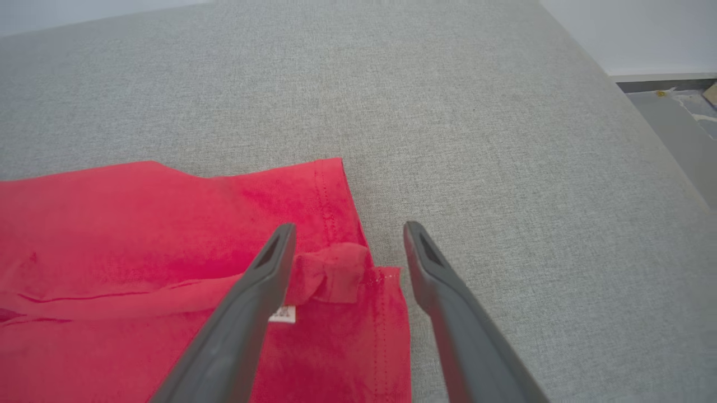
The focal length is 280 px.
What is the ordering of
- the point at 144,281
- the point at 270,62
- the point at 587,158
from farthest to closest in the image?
1. the point at 270,62
2. the point at 587,158
3. the point at 144,281

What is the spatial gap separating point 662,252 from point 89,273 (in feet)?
1.145

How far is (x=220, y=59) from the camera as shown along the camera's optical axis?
0.784 feet

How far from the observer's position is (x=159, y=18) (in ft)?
0.957

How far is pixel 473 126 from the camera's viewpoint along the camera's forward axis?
0.206 metres

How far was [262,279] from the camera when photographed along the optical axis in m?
0.082

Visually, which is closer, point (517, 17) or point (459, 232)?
point (459, 232)

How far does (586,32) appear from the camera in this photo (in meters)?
0.558

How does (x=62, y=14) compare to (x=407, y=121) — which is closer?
(x=407, y=121)

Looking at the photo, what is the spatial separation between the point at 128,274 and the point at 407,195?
0.554 ft

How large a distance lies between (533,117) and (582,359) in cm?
17.3

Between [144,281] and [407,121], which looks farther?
[407,121]

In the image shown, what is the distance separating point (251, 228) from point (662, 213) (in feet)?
0.900

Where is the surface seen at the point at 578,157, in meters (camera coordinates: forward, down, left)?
(0.199, -0.048, -0.163)

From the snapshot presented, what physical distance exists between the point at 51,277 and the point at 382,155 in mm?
210

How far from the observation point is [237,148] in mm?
193

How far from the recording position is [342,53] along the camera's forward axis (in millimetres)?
244

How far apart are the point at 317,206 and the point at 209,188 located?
0.216ft

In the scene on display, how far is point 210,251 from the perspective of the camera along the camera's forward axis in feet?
0.493

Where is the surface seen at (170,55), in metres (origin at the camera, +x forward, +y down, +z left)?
(0.244, -0.153, 0.172)

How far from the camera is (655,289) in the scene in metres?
0.160

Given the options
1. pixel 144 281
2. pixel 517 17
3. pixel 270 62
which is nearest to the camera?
pixel 144 281

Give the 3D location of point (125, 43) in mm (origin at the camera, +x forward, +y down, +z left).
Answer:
(261, -177, 232)
